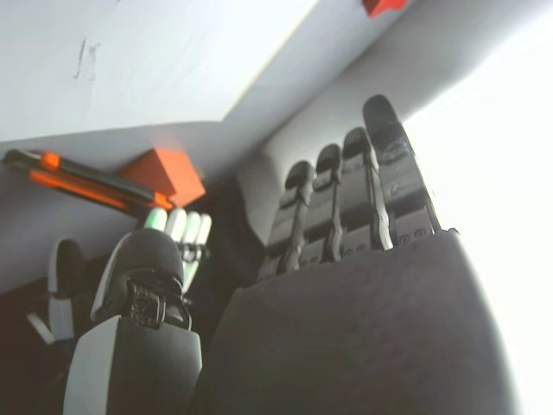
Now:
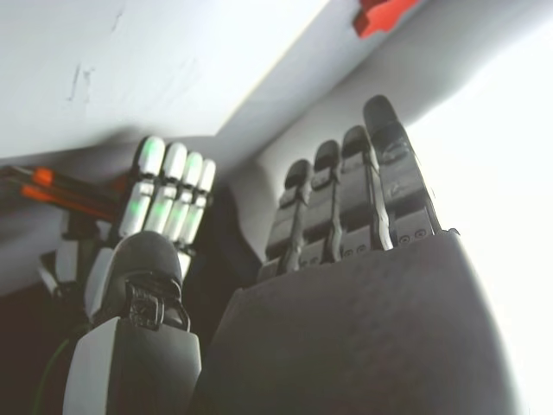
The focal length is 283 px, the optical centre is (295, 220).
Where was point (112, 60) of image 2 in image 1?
[117, 35]
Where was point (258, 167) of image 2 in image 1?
[265, 156]
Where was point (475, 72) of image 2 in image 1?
[489, 51]
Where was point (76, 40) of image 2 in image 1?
[80, 12]
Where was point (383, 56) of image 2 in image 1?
[393, 38]
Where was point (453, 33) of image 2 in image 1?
[466, 11]
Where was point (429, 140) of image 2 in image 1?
[441, 124]
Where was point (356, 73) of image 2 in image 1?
[365, 56]
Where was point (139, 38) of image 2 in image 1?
[144, 12]
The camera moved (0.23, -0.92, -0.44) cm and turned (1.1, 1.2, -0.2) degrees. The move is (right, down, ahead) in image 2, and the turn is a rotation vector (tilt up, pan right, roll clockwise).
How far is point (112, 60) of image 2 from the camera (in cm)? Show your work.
Same point in image 1: (117, 35)
Lens distortion: small
With the camera's turn undone = (117, 35) rotated by (-1.1, -1.2, 0.2) degrees = (112, 40)
Parallax in y = 40 - 60 = -20 px
Pixels from centre = 40 - 220 = -180 px
Depth = (focal length * move down - pixels from centre * move ahead) / parallax = (283 * (-0.92) - (-180) * (-0.44)) / (-20) = (-260.36 - 79.2) / (-20) = -339.56 / (-20) = 17.0 cm
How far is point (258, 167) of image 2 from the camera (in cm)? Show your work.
Same point in image 1: (265, 156)
Lens distortion: small
With the camera's turn undone = (265, 156) rotated by (-1.1, -1.2, 0.2) degrees = (259, 161)
Parallax in y = 161 - 167 = -6 px, too small to triangulate
Depth: about 52.0 cm
